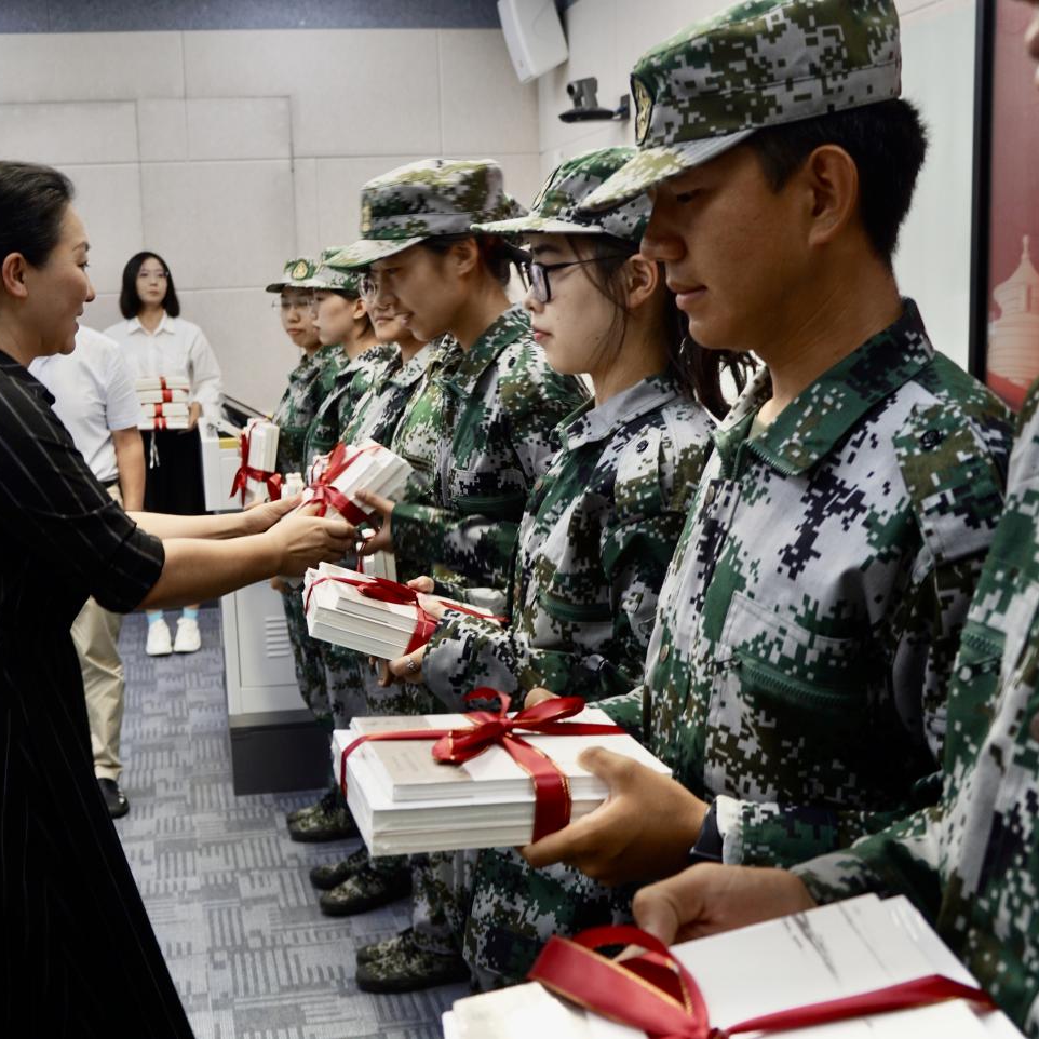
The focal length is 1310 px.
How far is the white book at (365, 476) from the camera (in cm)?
253.5
